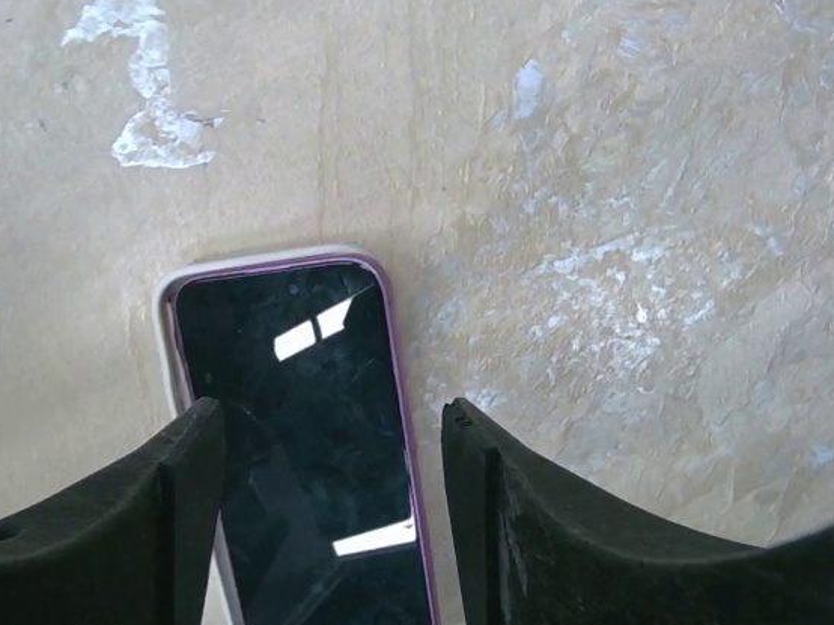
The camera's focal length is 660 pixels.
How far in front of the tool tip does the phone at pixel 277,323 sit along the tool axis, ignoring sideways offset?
5.0 centimetres
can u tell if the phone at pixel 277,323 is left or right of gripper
left
